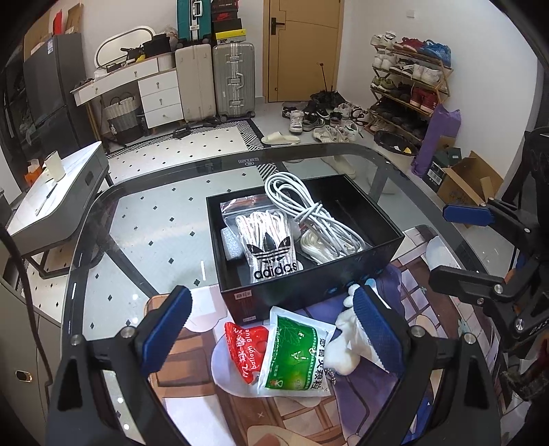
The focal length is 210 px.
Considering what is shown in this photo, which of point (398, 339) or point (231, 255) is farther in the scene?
point (231, 255)

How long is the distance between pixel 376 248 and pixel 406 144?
1.043m

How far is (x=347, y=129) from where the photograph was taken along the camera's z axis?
53.08 inches

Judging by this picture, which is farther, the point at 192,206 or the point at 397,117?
the point at 397,117

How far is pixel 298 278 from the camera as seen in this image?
0.155m

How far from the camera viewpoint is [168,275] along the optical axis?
0.690 m

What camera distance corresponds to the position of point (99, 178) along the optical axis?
2.456ft

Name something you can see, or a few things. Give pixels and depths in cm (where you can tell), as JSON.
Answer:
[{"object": "glass table", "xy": [143, 220]}, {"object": "red sachet", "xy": [245, 350], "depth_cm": 15.5}, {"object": "black box", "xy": [308, 288], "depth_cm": 17.6}, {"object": "green-and-white medicine pouch", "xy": [295, 357], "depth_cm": 14.8}, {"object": "white cable coil", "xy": [302, 209]}, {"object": "white plush toy", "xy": [343, 347], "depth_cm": 16.2}]

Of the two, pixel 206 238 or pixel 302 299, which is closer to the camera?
pixel 302 299

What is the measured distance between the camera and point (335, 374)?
0.157m

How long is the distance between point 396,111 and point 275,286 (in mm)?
1831

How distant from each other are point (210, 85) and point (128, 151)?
0.884 m

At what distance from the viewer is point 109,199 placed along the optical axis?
1.124ft

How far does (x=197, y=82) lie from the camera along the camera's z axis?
1.328 m

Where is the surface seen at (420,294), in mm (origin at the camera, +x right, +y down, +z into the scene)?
(186, 84, 210)

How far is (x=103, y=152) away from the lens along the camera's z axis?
791 millimetres

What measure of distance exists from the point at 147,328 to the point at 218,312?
140 millimetres

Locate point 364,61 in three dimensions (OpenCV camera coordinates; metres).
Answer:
(0.940, -1.710, 1.507)
